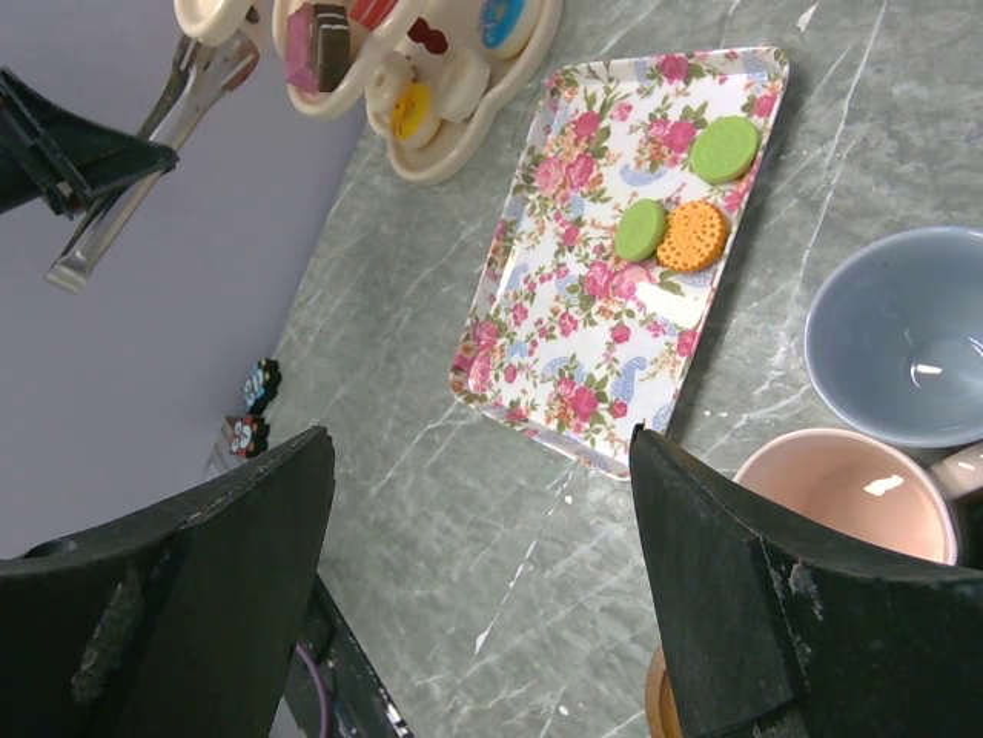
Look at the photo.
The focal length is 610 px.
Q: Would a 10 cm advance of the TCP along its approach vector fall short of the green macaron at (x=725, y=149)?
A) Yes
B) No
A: A
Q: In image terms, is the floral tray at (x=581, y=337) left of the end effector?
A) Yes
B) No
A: B
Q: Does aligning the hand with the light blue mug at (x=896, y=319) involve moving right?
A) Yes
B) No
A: A
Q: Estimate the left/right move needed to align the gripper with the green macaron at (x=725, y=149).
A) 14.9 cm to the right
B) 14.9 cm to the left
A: A
